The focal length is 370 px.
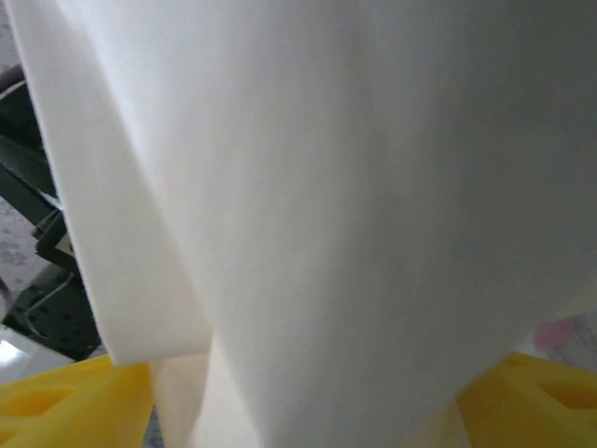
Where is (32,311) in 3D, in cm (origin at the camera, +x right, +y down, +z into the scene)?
(-16.4, 5.3, 22.1)

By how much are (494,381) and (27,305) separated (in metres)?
0.253

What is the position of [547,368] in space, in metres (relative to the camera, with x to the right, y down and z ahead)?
(0.051, 0.030, 0.074)

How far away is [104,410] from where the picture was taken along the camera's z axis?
0.072 metres

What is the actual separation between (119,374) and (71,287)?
160 millimetres

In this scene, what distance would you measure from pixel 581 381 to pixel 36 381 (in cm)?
10.8

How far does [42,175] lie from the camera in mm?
180

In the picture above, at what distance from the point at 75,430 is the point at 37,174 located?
0.526 ft

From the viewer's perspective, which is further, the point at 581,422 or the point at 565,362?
the point at 565,362

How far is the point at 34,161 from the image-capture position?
176mm

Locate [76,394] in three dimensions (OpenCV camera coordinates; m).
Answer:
(-0.042, 0.032, 0.068)

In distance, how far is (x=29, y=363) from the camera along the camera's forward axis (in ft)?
0.835

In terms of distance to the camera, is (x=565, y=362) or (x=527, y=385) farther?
(x=565, y=362)

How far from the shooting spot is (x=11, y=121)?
170mm

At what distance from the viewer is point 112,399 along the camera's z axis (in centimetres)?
7.4

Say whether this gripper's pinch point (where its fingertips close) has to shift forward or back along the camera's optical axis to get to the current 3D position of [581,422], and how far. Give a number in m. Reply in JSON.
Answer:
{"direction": "back", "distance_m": 0.037}

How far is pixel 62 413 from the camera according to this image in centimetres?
6.2

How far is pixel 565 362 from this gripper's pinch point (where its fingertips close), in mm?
489

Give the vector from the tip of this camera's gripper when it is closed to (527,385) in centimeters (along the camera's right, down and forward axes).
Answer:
(4.2, -0.5, -2.5)

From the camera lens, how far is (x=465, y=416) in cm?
8.3

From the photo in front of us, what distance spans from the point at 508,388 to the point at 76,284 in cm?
21.9

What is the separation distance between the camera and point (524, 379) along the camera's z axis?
70 mm
